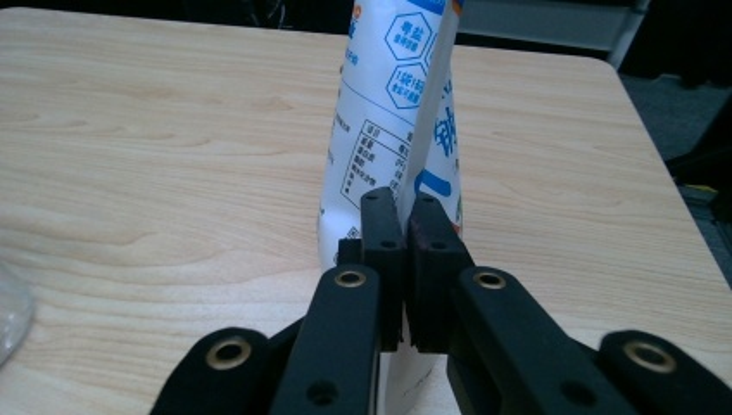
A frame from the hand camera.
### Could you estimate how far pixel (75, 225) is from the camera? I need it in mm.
About 232 millimeters.

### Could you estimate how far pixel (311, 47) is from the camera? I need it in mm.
About 420 millimeters.

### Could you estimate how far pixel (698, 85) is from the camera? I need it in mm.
About 1554 millimeters.

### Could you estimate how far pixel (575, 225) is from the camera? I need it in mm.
About 228 millimeters.

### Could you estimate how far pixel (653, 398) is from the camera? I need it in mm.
About 49 millimeters.

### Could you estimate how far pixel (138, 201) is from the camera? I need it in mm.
About 247 millimeters.

